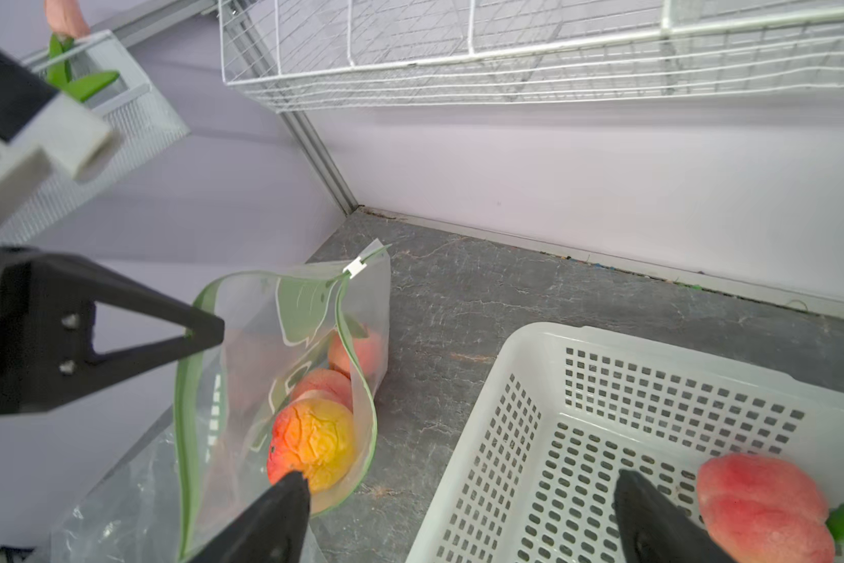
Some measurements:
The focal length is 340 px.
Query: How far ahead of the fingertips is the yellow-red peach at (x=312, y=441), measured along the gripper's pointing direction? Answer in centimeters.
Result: 11.8
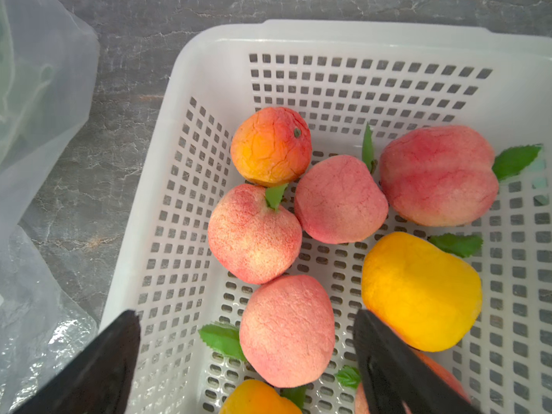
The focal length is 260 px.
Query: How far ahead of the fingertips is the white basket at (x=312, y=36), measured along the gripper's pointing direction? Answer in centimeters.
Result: 14.1
